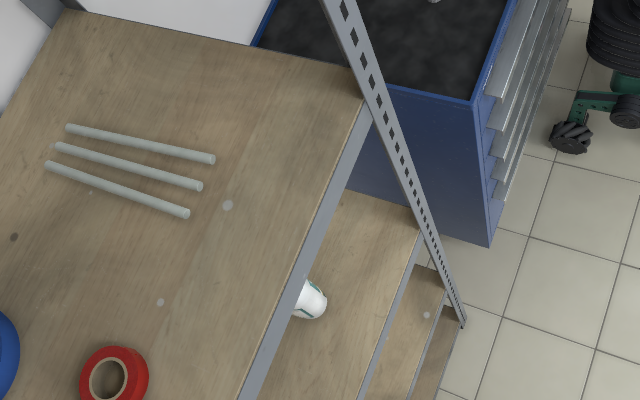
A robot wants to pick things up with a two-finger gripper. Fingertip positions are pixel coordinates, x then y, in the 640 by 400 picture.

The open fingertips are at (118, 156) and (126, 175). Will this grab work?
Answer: No

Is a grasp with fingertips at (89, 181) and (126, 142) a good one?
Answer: No

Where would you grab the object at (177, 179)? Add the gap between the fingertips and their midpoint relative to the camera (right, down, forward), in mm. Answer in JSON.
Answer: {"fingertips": [[116, 177], [128, 154]], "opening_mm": 28, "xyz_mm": [-217, -38, 672]}

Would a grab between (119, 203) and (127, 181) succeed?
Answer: Yes

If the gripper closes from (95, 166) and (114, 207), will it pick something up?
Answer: No

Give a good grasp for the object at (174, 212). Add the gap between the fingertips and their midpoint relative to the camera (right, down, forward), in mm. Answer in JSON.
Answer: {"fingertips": [[109, 200], [119, 177]], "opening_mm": 28, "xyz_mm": [-223, -12, 664]}

